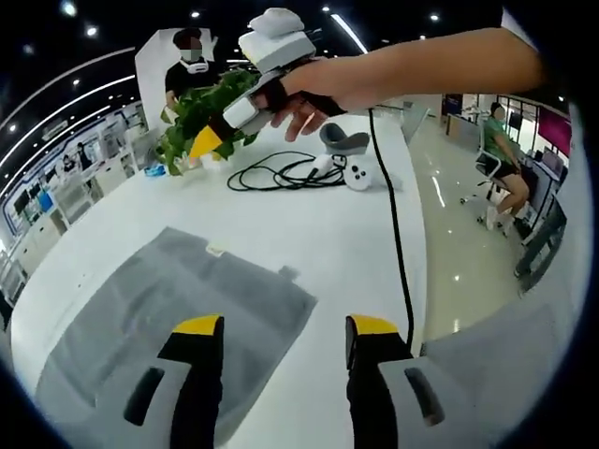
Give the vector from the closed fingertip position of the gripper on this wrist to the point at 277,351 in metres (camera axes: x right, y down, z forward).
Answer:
(-0.014, 0.081, 0.058)

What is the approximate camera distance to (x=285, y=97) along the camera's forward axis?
0.171 meters

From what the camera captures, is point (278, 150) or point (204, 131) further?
point (278, 150)

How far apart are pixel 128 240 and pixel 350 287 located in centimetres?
47.6

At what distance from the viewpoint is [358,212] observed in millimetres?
354

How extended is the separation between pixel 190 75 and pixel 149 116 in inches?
98.82

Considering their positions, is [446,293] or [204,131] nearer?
[204,131]

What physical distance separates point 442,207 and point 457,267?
2.701 ft

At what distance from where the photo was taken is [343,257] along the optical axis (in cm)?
27.7

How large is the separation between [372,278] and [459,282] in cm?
141.4

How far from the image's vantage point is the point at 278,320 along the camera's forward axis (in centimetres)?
21.2

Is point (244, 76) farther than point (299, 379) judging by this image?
Yes

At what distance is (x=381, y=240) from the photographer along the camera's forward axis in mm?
295

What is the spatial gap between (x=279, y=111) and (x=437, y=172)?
2990mm

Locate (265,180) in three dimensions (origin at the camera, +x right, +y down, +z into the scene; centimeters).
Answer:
(-6.9, -11.9, 48.4)

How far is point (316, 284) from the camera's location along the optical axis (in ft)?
0.810

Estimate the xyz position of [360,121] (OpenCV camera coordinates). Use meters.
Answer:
(0.433, -0.681, 1.085)

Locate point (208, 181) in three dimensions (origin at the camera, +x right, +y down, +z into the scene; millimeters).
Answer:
(-243, -132, 526)

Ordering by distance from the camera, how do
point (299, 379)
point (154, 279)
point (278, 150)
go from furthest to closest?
1. point (278, 150)
2. point (154, 279)
3. point (299, 379)

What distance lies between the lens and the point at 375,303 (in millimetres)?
215

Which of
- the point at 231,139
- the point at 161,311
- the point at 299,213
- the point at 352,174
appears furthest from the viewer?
the point at 231,139

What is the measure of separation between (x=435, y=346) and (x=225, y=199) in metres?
0.467

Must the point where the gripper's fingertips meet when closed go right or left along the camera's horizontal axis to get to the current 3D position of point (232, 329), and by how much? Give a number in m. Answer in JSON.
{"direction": "left", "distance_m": 0.068}

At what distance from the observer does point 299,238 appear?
1.042 feet

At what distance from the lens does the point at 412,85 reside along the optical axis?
0.399ft

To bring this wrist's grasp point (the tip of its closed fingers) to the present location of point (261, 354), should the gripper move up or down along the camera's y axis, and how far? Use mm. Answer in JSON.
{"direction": "down", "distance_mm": 85}

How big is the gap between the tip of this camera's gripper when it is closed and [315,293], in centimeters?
12.1
